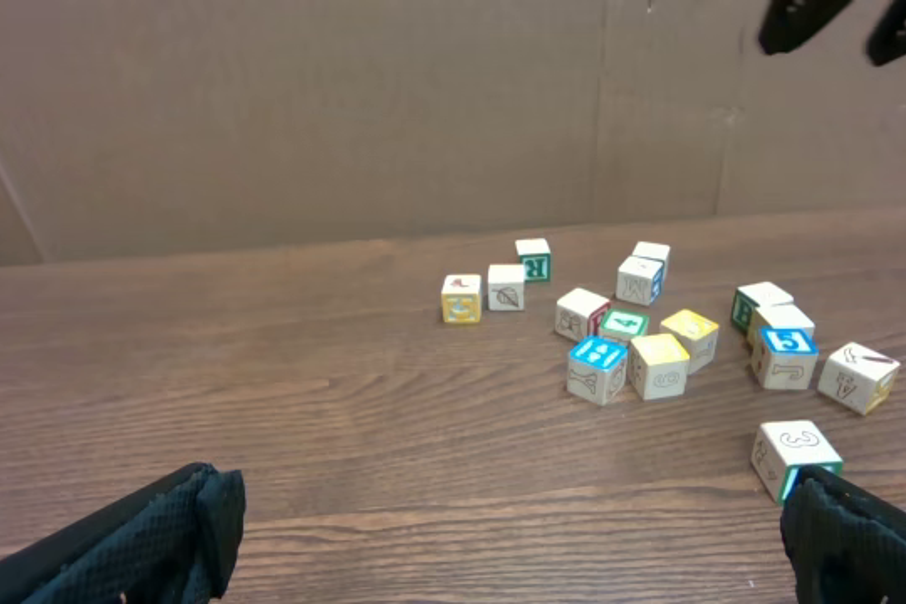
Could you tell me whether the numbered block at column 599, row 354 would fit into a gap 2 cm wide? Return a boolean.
False
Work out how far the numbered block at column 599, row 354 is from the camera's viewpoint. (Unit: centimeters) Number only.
35.9
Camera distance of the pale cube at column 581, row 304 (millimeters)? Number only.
420
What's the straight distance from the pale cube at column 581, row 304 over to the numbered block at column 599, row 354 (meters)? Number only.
0.069
